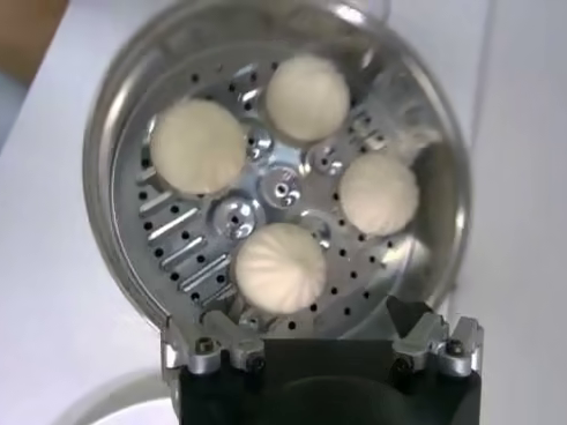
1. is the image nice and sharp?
no, it's fairly soft and a bit blurry.
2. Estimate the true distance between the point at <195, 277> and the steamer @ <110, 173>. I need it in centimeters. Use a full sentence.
In the real scene, the point at <195, 277> and the steamer @ <110, 173> are separated by 10.4 cm, point to point.
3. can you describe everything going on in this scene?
a round metal steamer with holes and slots in its base sits on a white surface, holding four pale, round buns. a black and silver gripper reaches in from the bottom edge. part of a round white object shows in the bottom left corner, and there's something brown in the top left.
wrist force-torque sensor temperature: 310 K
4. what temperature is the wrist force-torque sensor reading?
310 K
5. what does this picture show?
it shows a robot gripper over a metal steamer with pale buns in it.
